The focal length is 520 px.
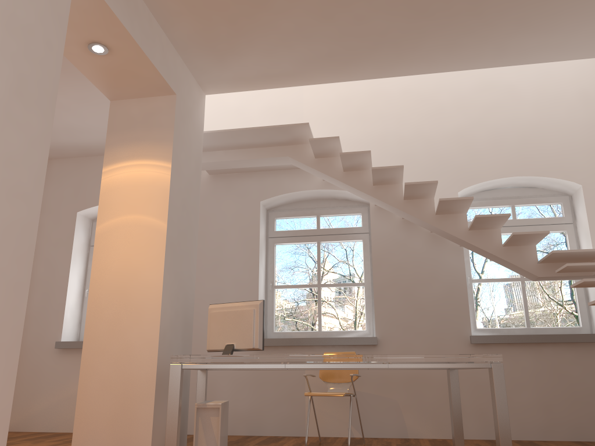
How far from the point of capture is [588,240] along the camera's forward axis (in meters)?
5.51

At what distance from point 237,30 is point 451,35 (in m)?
1.81

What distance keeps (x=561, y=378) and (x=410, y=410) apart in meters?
1.52

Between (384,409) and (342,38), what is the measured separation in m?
3.66

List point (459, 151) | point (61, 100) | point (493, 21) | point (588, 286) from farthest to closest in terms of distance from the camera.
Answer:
1. point (459, 151)
2. point (61, 100)
3. point (493, 21)
4. point (588, 286)

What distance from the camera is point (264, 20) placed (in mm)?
4202

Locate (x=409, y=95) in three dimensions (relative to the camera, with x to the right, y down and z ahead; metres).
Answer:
(1.36, -1.55, 6.26)

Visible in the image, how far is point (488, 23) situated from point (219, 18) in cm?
220

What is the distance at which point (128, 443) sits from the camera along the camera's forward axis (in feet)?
12.3

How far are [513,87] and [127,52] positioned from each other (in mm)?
4398

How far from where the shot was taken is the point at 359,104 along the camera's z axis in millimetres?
6339

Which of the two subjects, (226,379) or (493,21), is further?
(226,379)

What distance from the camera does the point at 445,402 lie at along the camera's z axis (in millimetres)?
5238

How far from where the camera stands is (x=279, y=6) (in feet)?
13.3

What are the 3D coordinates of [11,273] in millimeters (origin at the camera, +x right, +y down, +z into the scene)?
(-1344, 237, 2425)

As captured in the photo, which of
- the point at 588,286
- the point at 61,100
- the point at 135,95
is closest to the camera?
the point at 588,286

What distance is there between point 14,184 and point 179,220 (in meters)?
2.03

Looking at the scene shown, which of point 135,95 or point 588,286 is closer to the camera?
point 588,286

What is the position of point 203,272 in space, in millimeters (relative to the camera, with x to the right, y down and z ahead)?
(-1106, 585, 6071)

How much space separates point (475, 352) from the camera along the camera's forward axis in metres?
5.32

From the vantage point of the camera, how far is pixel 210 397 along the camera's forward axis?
223 inches

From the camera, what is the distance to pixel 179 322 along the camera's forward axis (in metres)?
4.36

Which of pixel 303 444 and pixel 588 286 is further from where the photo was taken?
pixel 303 444
